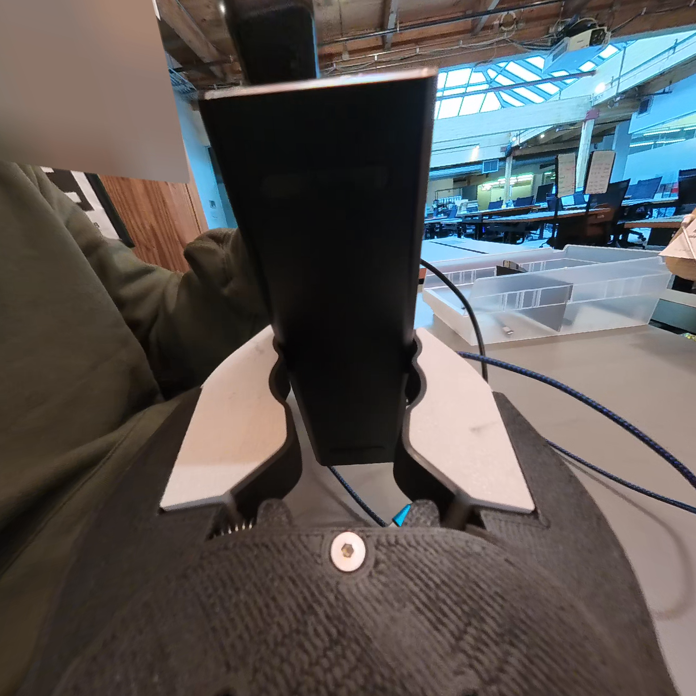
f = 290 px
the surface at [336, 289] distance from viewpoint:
9.0 centimeters
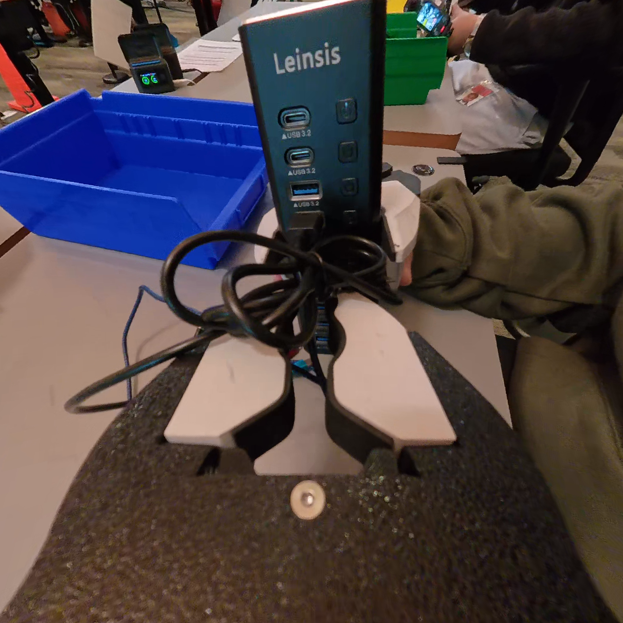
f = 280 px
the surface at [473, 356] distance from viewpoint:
26.4 centimeters
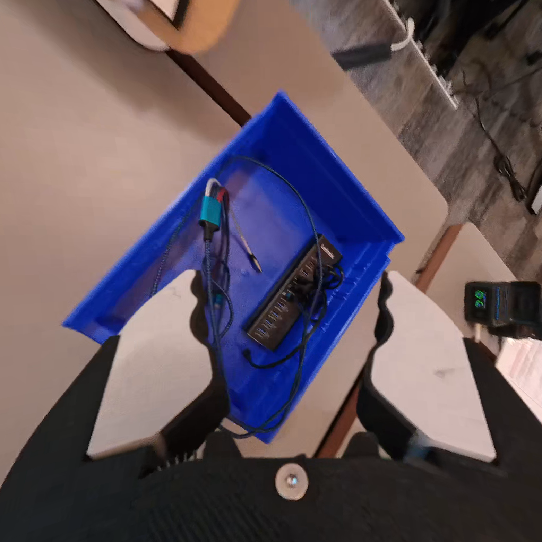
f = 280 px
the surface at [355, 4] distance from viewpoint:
124.2 centimeters
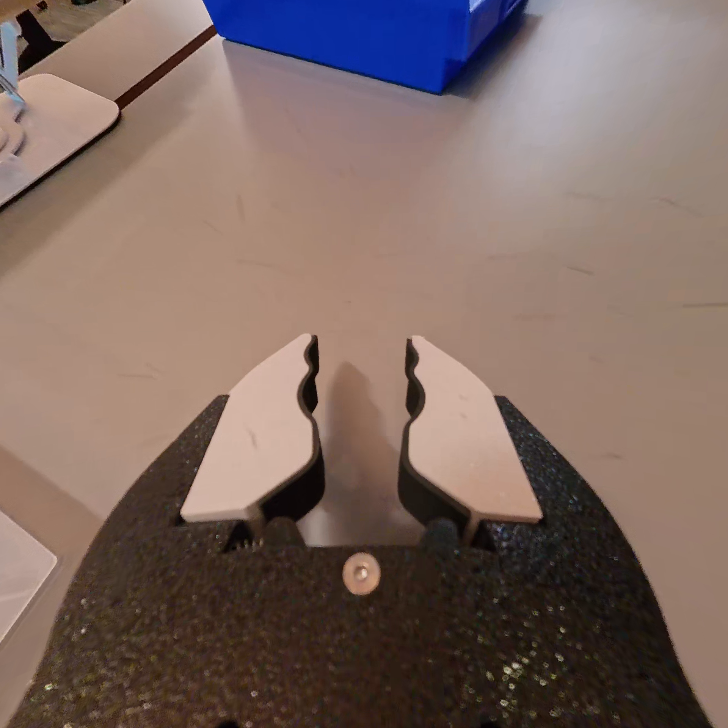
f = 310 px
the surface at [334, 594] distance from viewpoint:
4.7 centimeters
